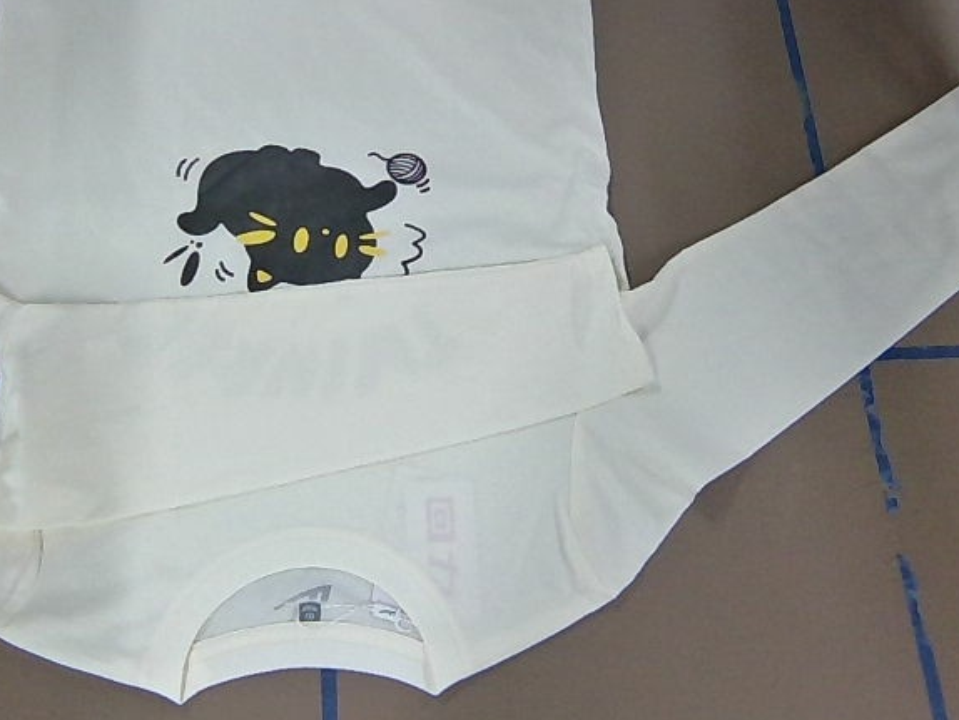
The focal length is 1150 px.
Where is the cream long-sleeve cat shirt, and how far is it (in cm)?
(314, 319), 84.1 cm
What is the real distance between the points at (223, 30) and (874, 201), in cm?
54.2
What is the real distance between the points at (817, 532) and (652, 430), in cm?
13.5
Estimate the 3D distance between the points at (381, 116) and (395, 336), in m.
0.186
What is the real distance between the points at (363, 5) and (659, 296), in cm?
34.2
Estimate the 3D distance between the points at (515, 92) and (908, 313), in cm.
34.4
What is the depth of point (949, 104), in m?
0.956
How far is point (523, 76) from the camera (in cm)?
94.4
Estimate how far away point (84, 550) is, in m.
0.775
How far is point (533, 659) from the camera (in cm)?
75.6
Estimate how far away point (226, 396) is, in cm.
81.9
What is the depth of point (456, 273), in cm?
86.4
